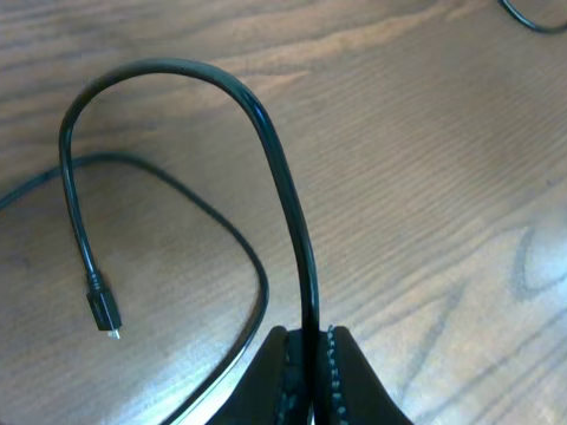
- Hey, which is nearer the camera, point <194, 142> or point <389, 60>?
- Point <194, 142>.
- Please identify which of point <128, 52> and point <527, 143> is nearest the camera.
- Point <128, 52>.
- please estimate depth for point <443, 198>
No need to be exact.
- 27cm.
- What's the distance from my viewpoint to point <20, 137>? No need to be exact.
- 21cm.
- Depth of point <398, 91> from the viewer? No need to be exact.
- 28cm.
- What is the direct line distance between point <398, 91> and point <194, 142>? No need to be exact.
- 15cm.
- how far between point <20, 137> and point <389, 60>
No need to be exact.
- 24cm.
